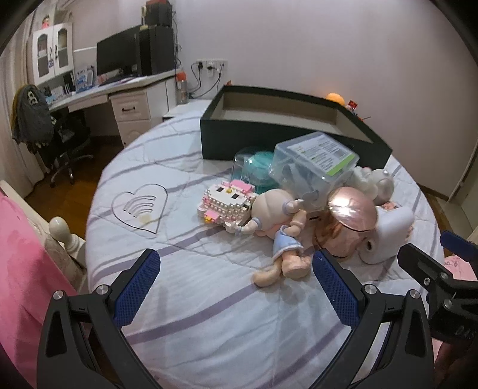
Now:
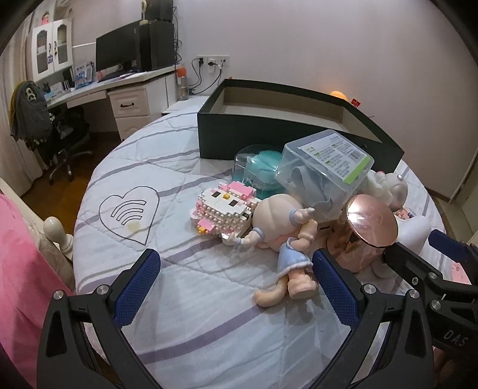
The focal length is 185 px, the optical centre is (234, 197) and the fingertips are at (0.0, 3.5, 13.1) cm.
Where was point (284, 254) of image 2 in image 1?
[278, 239]
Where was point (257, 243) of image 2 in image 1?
[255, 231]
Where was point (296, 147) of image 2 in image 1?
[286, 147]
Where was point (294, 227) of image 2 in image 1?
[286, 216]
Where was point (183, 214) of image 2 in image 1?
[189, 207]
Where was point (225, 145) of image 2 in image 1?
[225, 147]
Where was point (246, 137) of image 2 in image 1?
[244, 140]
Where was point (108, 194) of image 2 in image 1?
[120, 191]
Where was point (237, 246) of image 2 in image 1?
[238, 233]
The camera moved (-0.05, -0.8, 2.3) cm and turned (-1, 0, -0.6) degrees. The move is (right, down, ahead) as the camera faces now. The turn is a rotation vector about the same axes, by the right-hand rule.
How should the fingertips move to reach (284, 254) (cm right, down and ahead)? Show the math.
Match in image 1: (278, 239)
Lens distortion: too large to triangulate
Estimated depth ≈ 10.8 cm
Right of the camera ≈ 3.1 cm
Down from the camera ≈ 3.5 cm
From the fingertips = (right, down, depth) - fingertips = (3.1, 3.5, 10.8) - (0.0, 3.5, 13.1) = (3.1, 0.0, -2.3) cm
Between the fingers? maybe
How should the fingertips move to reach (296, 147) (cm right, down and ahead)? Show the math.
Match in image 1: (286, 147)
Lens distortion: small
Corrected for the turn = (286, 147) rotated by (1, 0, 0.6) degrees = (287, 144)
Disparity in x = 287 - 296 = -9 px, too small to triangulate
Estimated depth ≈ 12.4 cm
Right of the camera ≈ 4.5 cm
Down from the camera ≈ -3.5 cm
From the fingertips = (right, down, depth) - fingertips = (4.5, -3.5, 12.4) - (0.0, 3.5, 13.1) = (4.5, -7.0, -0.7) cm
Between the fingers? no
